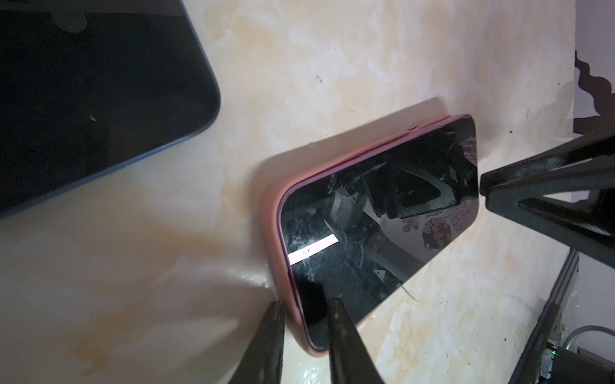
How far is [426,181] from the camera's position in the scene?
5.16 inches

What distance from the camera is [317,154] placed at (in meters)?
0.105

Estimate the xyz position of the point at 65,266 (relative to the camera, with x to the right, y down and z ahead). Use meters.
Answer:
(-0.065, 0.018, 0.062)

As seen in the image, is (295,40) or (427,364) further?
(427,364)

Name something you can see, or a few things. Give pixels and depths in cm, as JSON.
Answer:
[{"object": "pink phone case", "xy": [273, 237], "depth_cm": 8.7}]

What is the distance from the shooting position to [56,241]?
0.198 feet

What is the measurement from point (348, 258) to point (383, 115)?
2.99 inches

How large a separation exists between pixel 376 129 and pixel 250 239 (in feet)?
0.279

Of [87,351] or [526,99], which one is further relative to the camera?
[526,99]

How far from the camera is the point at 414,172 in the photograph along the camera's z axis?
0.410ft

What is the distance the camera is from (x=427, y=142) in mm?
128

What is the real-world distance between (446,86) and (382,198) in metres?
0.109

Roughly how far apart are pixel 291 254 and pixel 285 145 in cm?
4.1

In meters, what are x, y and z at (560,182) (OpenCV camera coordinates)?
(0.137, -0.005, 0.128)

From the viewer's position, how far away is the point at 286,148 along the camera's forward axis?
0.096 m

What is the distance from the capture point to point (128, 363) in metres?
0.072

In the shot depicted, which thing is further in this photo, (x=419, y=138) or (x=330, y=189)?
(x=419, y=138)

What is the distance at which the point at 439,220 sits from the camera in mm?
142
